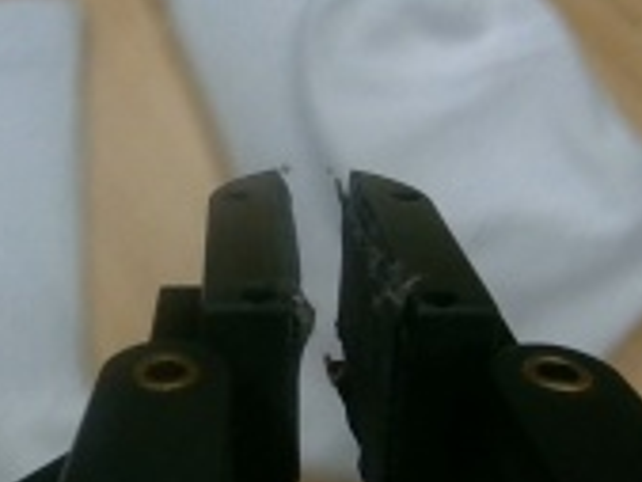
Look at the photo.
Is the distance from the camera to the folded sock near x=488, y=134 greater than the distance to point x=104, y=241? (Y/N) Answer: Y
I want to know how far the folded sock near x=488, y=134 is from point x=389, y=74. Answer in inches. Answer: 1.1 inches
Which of the two, point x=389, y=74 or point x=9, y=362, is further from the camera? Answer: point x=389, y=74
